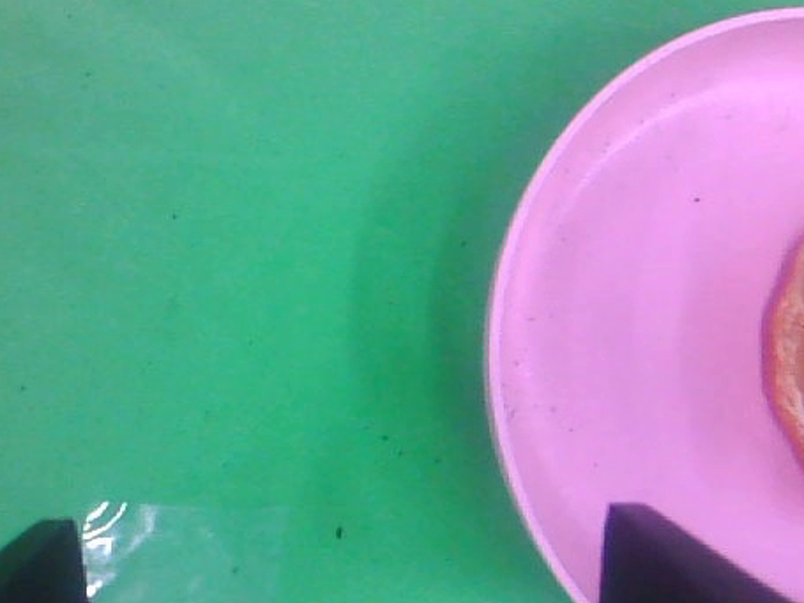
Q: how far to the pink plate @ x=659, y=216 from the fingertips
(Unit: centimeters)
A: 20.8 cm.
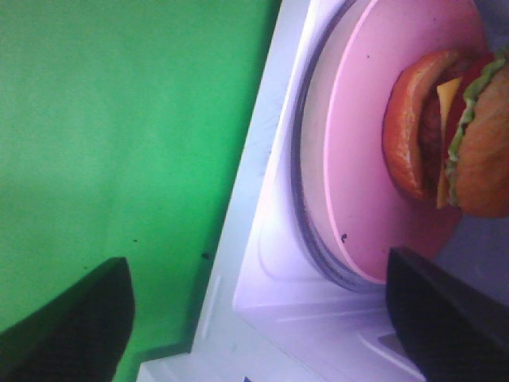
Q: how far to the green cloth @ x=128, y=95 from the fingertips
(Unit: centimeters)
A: 15.0 cm.
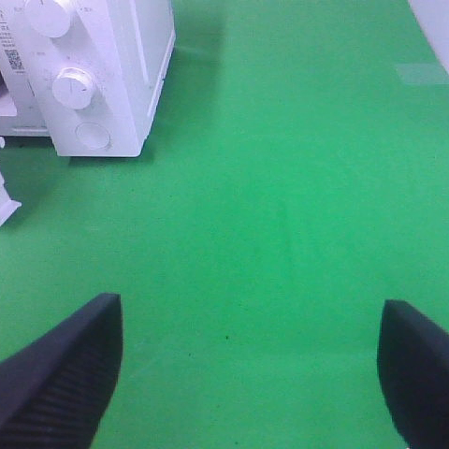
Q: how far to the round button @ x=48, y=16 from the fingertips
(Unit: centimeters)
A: 37.2 cm.
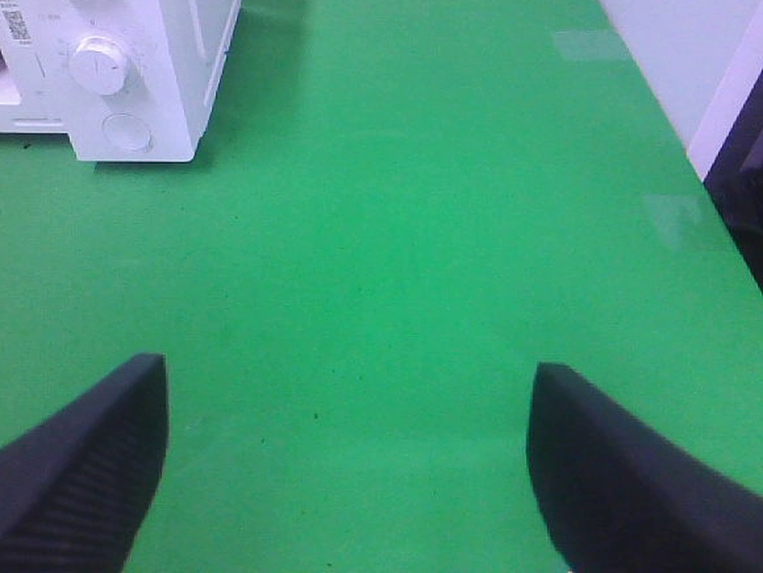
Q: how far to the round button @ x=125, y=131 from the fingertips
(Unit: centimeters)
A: 42.6 cm.
